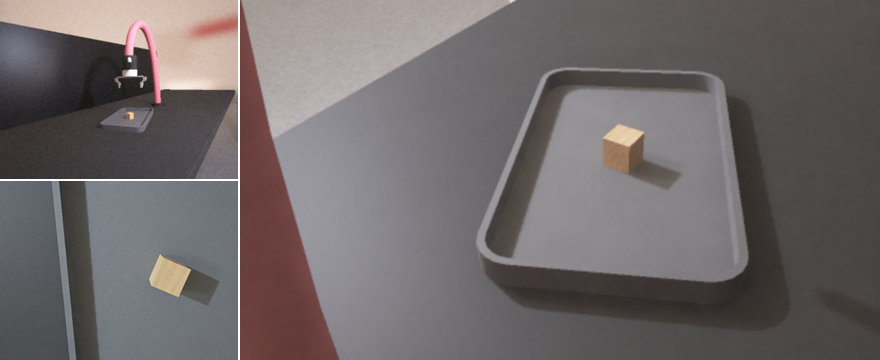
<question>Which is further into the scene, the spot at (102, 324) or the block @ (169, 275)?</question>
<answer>The spot at (102, 324)</answer>
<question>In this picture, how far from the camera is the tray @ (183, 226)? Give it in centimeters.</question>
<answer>23.7 centimeters</answer>
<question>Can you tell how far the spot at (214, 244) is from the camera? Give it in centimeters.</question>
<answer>23.8 centimeters</answer>
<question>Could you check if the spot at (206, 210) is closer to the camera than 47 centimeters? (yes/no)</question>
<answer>Yes</answer>
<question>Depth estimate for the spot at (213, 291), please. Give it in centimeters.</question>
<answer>24.7 centimeters</answer>
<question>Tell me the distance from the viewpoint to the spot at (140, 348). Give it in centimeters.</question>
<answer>26.1 centimeters</answer>
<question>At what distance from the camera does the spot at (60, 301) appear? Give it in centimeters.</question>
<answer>25.9 centimeters</answer>
